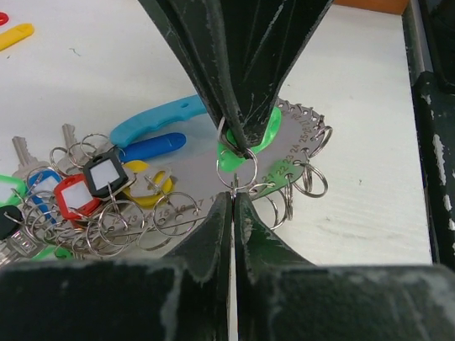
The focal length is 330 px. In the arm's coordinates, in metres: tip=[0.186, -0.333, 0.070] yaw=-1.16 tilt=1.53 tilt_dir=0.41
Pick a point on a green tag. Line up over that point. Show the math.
Green tag: at (229, 162)
Going straight down, the gripper lands at: (233, 199)
Offset right in the picture ≈ -0.002 m
Offset up in the picture ≈ 0.013 m
Picture right, in the arm's axes = (cos(yaw), sin(yaw)) = (cos(-1.16), sin(-1.16)) = (0.399, -0.917)
Picture up, in the arm's axes = (-sin(yaw), cos(yaw)) = (0.917, 0.399)
Move = offset right × picture right + offset up × picture up = -0.002 × (0.399, -0.917) + 0.013 × (0.917, 0.399) = (0.011, 0.007) m
Goal = tip + move = (0.186, -0.333) + (0.011, 0.007) = (0.197, -0.326) m
Distance to move = √(0.011² + 0.007²) = 0.013 m
Lined up before moving (within 0.02 m)? 0.013 < 0.02, so yes
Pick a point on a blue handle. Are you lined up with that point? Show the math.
Blue handle: at (184, 109)
Going straight down, the gripper lands at: (233, 199)
Offset right in the picture ≈ -0.037 m
Offset up in the picture ≈ 0.100 m
Picture right, in the arm's axes = (cos(yaw), sin(yaw)) = (cos(-1.16), sin(-1.16)) = (0.399, -0.917)
Picture up, in the arm's axes = (-sin(yaw), cos(yaw)) = (0.917, 0.399)
Move = offset right × picture right + offset up × picture up = -0.037 × (0.399, -0.917) + 0.100 × (0.917, 0.399) = (0.077, 0.074) m
Goal = tip + move = (0.186, -0.333) + (0.077, 0.074) = (0.263, -0.259) m
Distance to move = √(0.077² + 0.074²) = 0.107 m
Lined up (within 0.02 m)? 0.107 ≥ 0.02, so no
